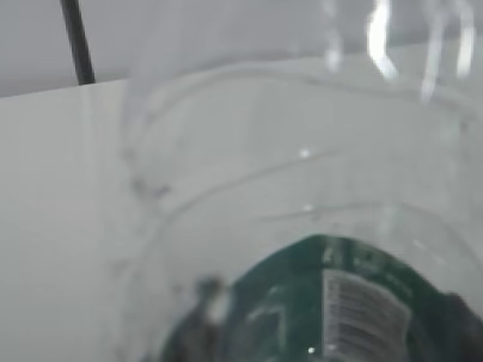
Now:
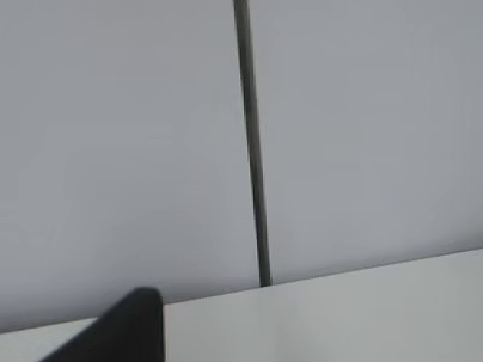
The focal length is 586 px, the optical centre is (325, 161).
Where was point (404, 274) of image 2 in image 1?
[284, 65]
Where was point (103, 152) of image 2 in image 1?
out of view
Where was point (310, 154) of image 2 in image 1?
out of view
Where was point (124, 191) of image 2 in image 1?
out of view
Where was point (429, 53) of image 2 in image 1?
out of view
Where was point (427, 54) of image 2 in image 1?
out of view
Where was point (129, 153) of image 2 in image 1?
out of view
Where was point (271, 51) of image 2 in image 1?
out of view
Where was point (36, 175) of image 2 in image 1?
out of view
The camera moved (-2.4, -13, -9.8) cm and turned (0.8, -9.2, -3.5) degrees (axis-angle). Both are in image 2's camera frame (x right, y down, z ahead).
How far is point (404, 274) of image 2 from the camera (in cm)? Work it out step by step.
In image 1: (284, 65)
Lens distortion: small
With the camera's turn undone = (284, 65) rotated by (-0.8, 9.2, 3.5) degrees = (384, 74)
Parallax in y = 74 − 274 = -200 px
Pixels from centre = 74 − 161 = -87 px
Depth = (focal length × move down − pixels from centre × move ahead) ÷ parallax = (586 × (-13) − (-87) × (-9.8)) ÷ (-200) = (-7618 − 852.6) ÷ (-200) = -8470.6 ÷ (-200) = 42.4 cm
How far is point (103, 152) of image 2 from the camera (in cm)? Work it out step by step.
In image 1: out of view, so can't triangulate
Depth ≈ 33.5 cm
